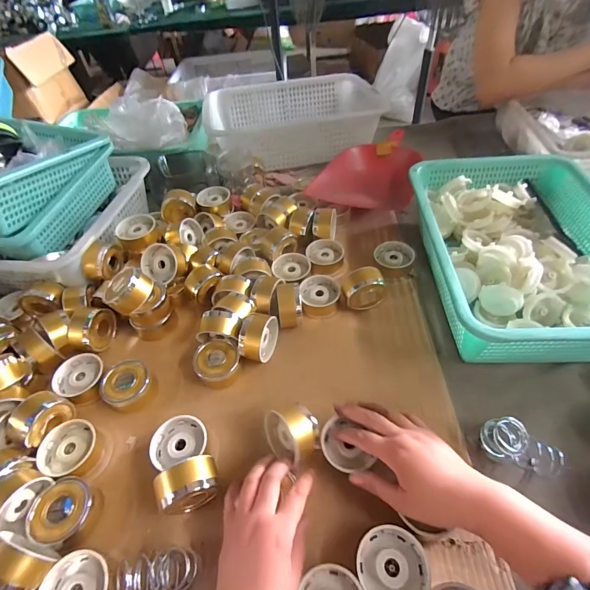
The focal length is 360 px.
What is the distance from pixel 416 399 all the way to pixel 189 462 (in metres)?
0.292

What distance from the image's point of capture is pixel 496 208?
599 millimetres

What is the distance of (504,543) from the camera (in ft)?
0.988

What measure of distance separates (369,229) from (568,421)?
0.422 meters

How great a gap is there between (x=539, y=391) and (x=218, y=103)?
951 mm

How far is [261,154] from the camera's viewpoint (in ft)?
2.703

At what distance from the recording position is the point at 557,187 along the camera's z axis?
2.006 feet

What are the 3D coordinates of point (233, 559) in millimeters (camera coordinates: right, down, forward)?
(-56, 245, 329)

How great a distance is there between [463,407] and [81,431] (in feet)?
1.636

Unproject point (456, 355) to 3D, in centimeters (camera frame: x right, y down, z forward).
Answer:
(23.4, 8.7, 51.7)

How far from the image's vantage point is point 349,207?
70.2 cm

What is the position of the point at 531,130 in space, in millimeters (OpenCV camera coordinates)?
(491, -342, 741)

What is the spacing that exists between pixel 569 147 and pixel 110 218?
89.8 centimetres

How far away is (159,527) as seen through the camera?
40.2 cm

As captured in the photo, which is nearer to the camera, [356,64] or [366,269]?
[366,269]

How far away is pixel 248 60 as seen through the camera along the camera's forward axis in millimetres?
2358

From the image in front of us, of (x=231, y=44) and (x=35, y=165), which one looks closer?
(x=35, y=165)

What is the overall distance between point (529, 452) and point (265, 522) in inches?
11.91

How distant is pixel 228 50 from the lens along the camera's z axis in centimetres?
233.9

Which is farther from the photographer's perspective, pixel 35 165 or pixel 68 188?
pixel 68 188

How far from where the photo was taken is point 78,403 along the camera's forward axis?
483mm

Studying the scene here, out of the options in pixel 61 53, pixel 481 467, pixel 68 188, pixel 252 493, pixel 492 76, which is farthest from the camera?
pixel 61 53

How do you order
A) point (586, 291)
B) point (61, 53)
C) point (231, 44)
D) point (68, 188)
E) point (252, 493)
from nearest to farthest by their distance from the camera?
1. point (252, 493)
2. point (586, 291)
3. point (68, 188)
4. point (61, 53)
5. point (231, 44)
